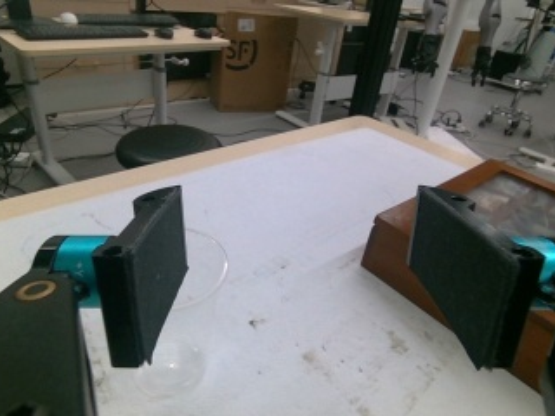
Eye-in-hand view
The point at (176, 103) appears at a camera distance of 2.67 m.
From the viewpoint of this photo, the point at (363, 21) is 2.03 m away.
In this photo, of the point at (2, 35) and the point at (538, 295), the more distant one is the point at (2, 35).
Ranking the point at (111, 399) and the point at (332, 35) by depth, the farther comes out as the point at (332, 35).
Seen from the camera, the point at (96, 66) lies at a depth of 2.09 m.
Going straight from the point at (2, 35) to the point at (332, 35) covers 1.68 m.
